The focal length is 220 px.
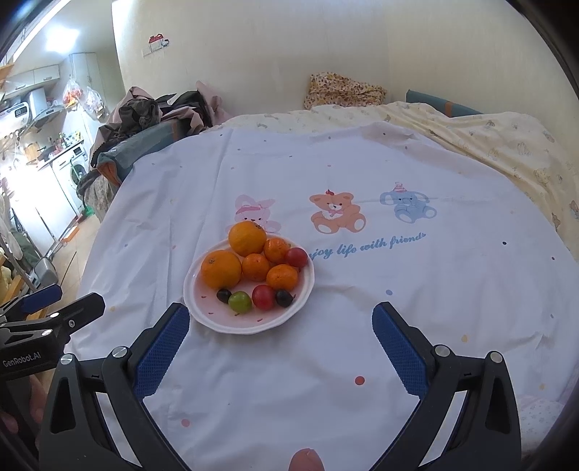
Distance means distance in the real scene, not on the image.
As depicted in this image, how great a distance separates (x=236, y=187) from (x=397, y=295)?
0.426 m

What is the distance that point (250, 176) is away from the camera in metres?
0.562

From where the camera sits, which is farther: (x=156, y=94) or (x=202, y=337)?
(x=156, y=94)

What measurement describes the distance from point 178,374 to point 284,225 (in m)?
0.310

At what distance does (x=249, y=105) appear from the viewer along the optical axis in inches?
53.78

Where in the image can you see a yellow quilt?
[507,145]

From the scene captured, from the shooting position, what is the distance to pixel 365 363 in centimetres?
21.3

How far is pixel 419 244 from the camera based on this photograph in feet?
1.081

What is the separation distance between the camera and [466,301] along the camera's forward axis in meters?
0.231

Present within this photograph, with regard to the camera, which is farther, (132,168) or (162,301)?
(132,168)

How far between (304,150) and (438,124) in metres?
0.614

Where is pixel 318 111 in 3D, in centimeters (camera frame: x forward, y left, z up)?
(103.6, -20.2, 68.8)

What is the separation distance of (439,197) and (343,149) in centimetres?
35.0

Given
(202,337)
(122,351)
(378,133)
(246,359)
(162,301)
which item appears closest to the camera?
(122,351)

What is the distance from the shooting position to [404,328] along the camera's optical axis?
7.9 centimetres

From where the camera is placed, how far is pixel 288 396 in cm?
19.9

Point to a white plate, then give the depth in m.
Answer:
(216,322), 0.279 m

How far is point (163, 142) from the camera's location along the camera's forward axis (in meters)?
0.695

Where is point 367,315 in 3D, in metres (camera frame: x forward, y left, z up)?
(0.264, -0.112, -0.096)
